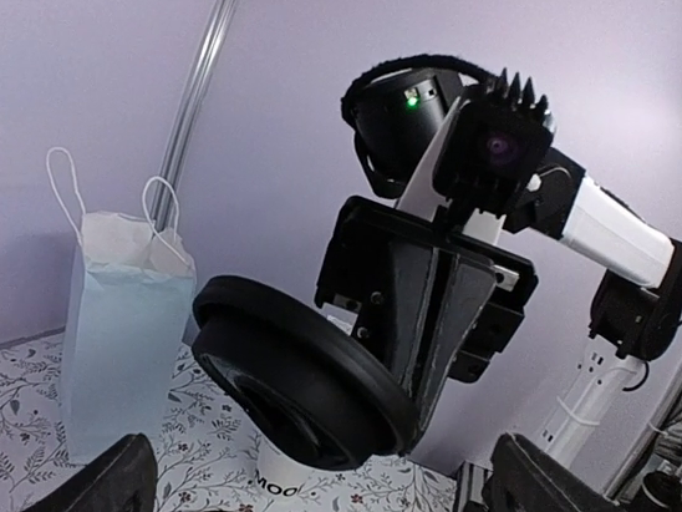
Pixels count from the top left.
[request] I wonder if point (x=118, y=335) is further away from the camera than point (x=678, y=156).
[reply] No.
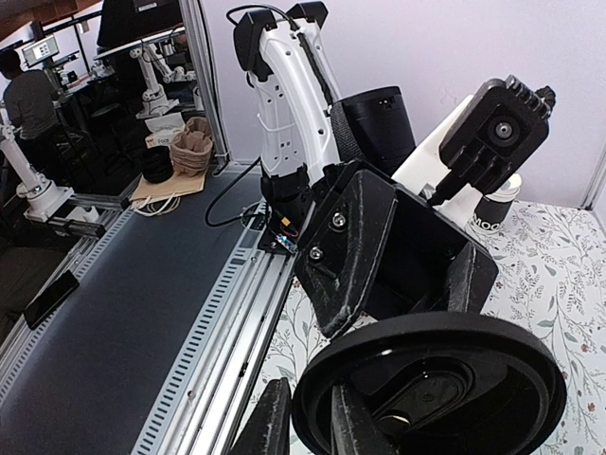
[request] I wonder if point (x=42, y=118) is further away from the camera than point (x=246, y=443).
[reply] Yes.
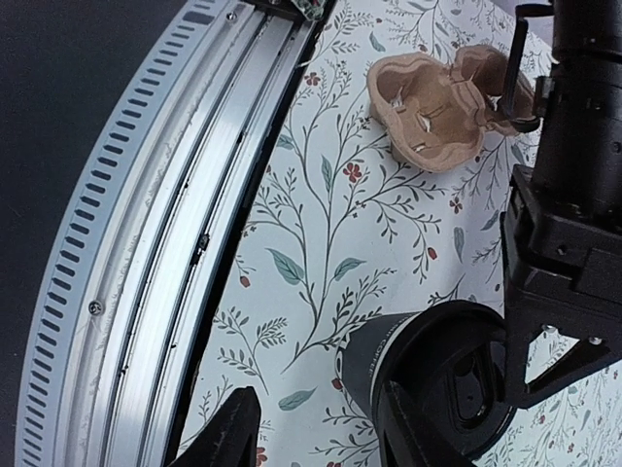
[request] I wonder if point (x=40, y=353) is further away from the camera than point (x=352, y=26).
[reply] No.
